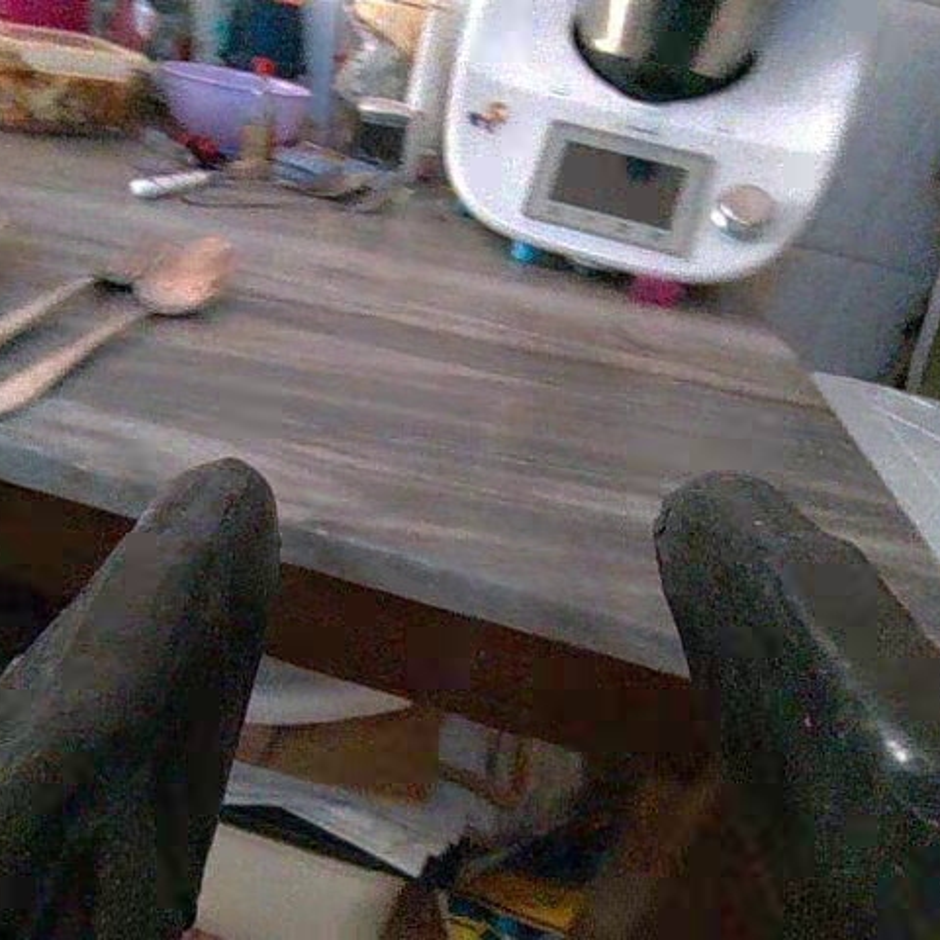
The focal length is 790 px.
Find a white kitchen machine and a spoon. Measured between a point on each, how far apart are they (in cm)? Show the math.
White kitchen machine: pixel (657, 138), depth: about 59.9 cm
Spoon: pixel (187, 279), depth: about 39.3 cm
Difference in the image plane: about 33.5 cm
Depth difference = 59.9 - 39.3 = 20.6 cm
Straight-line distance = sqrt(difference in the image plane^2 + depth difference^2) = sqrt(33.5^2 + 20.6^2) = 39.3 cm
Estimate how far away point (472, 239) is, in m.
0.635
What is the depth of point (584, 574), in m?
0.266
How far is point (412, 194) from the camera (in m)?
0.739
